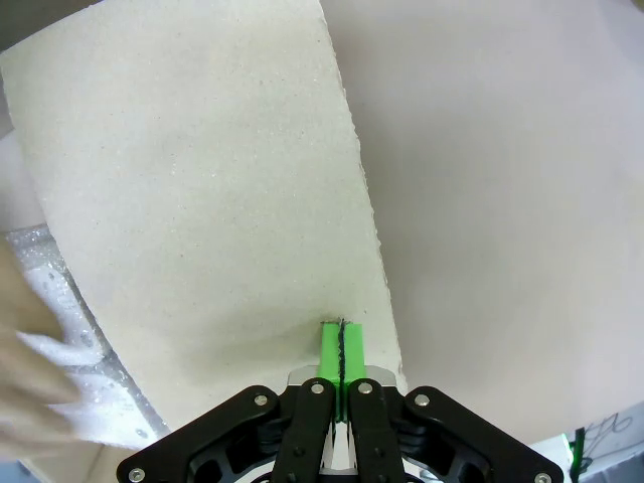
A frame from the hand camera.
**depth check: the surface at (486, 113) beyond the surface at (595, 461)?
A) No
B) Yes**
A)

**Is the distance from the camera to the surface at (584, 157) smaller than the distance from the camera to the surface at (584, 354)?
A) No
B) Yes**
B)

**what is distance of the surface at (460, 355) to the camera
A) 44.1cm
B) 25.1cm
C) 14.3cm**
B)

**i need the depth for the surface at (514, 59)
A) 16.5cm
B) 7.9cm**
A)

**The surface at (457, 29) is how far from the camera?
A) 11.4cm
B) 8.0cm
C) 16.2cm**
C)

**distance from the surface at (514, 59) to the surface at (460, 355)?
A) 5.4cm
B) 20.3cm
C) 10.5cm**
B)

